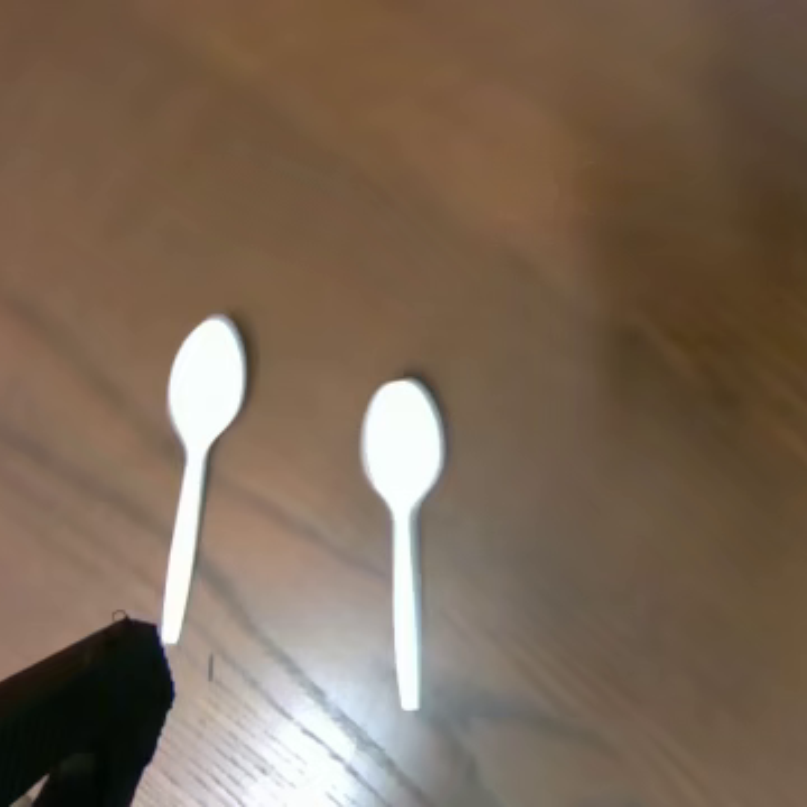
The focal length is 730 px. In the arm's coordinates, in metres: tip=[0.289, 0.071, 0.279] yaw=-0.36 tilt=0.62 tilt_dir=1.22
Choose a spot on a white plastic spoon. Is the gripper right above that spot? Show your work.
White plastic spoon: pixel (400, 424)
Spot straight below the gripper: (495, 560)
Gap right in the picture ≈ -0.052 m
Gap up in the picture ≈ 0.070 m
Picture right, in the arm's axes = (cos(yaw), sin(yaw)) = (cos(-0.36), sin(-0.36)) = (0.936, -0.352)
Picture up, in the arm's axes = (-sin(yaw), cos(yaw)) = (0.352, 0.936)
Move = gap right · picture right + gap up · picture up = -0.052 · (0.936, -0.352) + 0.070 · (0.352, 0.936) = (-0.024, 0.084) m
Goal = tip + move = (0.289, 0.071) + (-0.024, 0.084) = (0.265, 0.155) m
Distance to move = √((-0.024)² + 0.084²) = 0.087 m
Lined up (within 0.02 m)? 0.087 ≥ 0.02, so no
